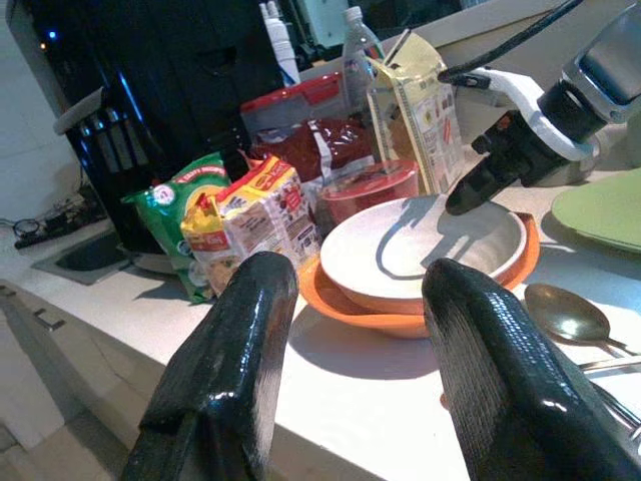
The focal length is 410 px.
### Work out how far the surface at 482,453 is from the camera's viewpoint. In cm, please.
7.0 centimetres

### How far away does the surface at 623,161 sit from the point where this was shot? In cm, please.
50.2 centimetres

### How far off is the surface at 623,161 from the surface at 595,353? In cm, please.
35.3 centimetres

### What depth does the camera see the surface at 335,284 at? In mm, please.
321 millimetres

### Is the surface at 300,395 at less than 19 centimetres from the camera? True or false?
false

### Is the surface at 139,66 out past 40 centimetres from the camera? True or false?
true

